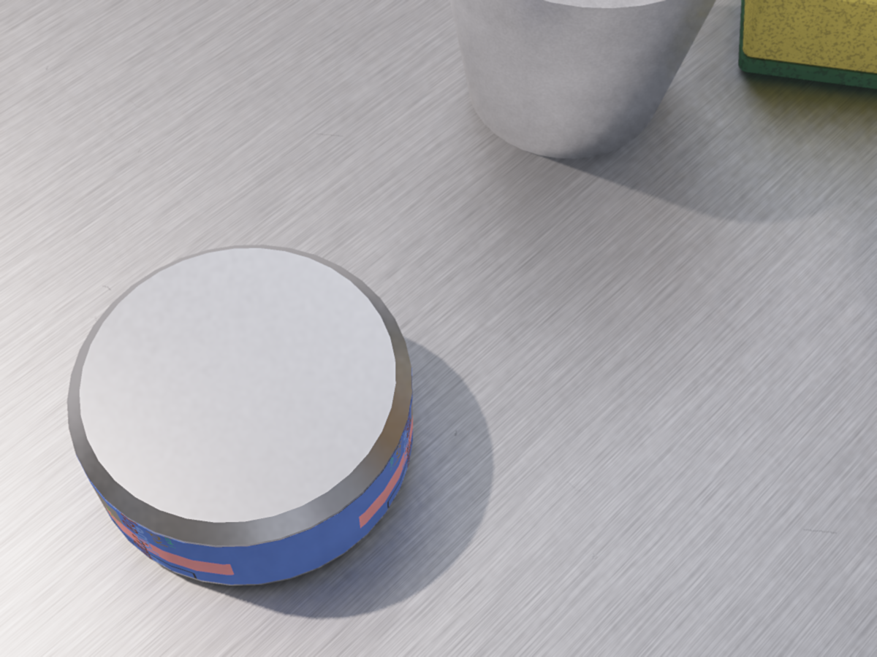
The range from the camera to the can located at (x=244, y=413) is 28.4 cm.
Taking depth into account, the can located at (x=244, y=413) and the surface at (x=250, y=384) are 0.8 cm apart.
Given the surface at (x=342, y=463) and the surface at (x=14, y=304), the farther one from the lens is the surface at (x=14, y=304).
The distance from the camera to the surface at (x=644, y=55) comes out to 32.5 cm.
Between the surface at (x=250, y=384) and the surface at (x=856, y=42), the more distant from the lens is the surface at (x=856, y=42).
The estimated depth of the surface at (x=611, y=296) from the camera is 34.5 cm.
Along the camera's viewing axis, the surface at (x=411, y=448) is 31.9 cm out.
